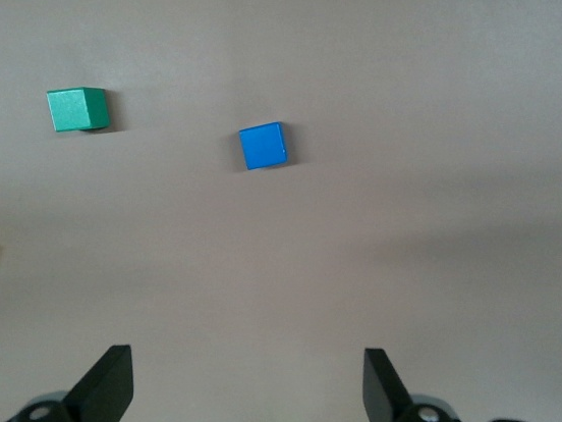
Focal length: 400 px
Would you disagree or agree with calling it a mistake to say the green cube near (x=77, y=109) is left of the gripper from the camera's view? disagree
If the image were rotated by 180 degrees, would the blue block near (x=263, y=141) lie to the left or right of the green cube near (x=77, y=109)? left
